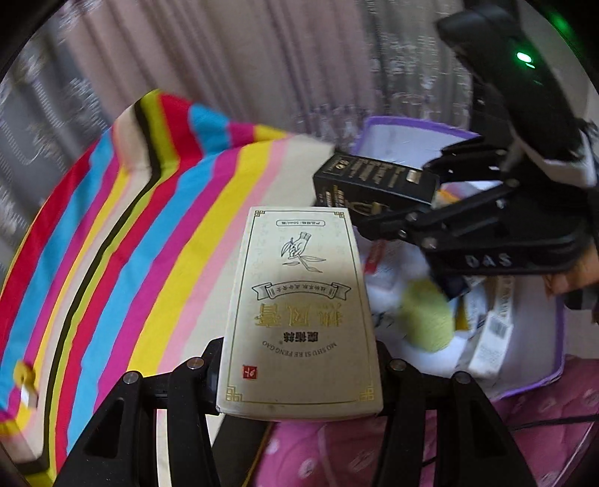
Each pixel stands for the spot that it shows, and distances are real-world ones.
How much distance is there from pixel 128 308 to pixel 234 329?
223 mm

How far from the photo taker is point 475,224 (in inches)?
2.94

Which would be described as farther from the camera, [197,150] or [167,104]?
[197,150]

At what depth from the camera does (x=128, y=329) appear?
195 mm

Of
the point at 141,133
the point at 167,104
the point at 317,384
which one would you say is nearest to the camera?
the point at 317,384

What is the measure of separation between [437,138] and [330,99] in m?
0.624

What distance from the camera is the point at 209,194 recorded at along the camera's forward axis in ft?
0.922

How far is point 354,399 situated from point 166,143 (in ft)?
1.486

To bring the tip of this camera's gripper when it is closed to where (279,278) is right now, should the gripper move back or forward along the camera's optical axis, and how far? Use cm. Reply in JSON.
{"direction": "back", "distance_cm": 4.5}

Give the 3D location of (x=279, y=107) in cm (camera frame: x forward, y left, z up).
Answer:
(77.1, 6.4, 58.9)

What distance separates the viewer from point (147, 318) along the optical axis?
19.7 cm

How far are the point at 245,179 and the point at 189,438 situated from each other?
27.8cm

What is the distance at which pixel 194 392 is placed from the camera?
0.198 feet

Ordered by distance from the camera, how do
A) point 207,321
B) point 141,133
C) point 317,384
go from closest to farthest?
1. point 317,384
2. point 207,321
3. point 141,133

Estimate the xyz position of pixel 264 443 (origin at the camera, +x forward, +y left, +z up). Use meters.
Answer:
(0.124, 0.023, -0.133)

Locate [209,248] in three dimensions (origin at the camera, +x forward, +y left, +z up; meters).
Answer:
(0.225, 0.088, 0.009)

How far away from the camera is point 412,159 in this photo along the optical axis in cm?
31.0

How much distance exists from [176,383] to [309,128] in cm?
100.8

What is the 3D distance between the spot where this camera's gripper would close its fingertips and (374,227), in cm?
7.6

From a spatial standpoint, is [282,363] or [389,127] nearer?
[282,363]

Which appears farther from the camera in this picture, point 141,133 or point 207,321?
point 141,133

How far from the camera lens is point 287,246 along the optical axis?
96mm

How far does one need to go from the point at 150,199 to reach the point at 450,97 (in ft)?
3.427

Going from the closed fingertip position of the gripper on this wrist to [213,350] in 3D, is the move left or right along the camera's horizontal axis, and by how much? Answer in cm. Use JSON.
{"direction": "left", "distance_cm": 3.1}

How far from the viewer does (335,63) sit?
57.5 cm

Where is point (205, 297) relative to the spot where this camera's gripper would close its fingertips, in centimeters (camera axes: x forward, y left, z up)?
(6.2, 8.0, -0.1)

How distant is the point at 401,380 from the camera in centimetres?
6.6
